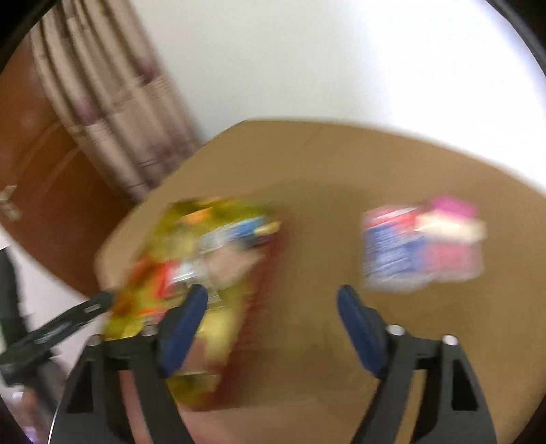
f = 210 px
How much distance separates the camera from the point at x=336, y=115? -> 47.8 centimeters.
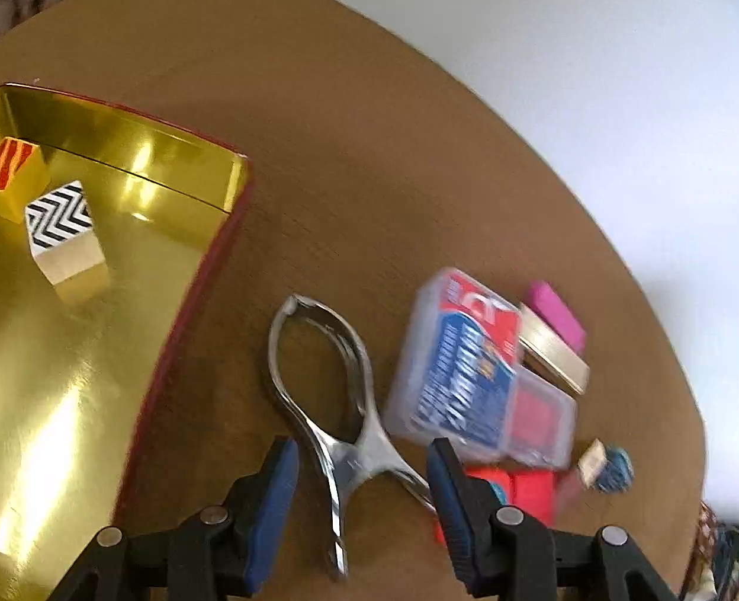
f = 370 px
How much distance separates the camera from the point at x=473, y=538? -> 6.4 centimeters.
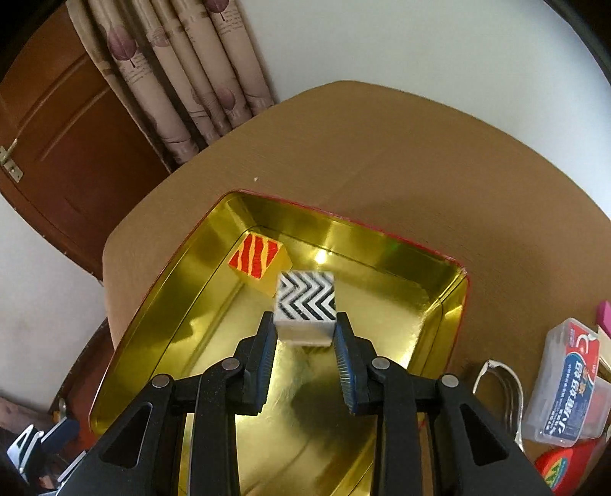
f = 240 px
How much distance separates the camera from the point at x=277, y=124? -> 37.1 centimeters.
